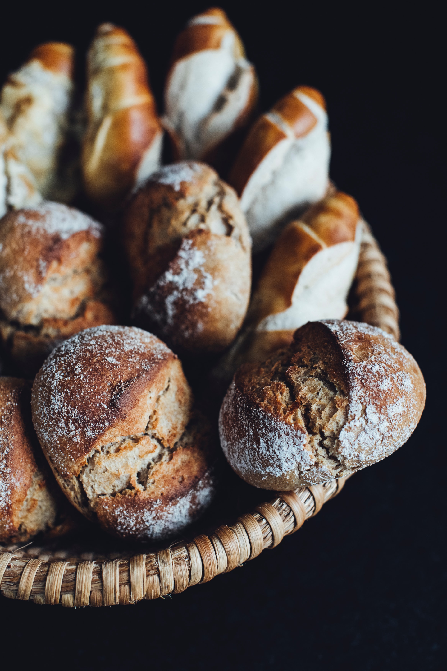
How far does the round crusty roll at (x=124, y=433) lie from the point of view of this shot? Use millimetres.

323

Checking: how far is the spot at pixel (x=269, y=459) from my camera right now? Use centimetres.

31.4

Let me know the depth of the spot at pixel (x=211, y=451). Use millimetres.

347

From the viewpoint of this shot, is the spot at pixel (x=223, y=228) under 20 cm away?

No.

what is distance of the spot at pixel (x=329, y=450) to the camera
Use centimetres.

30.9

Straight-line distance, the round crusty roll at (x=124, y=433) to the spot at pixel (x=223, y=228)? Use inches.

4.9

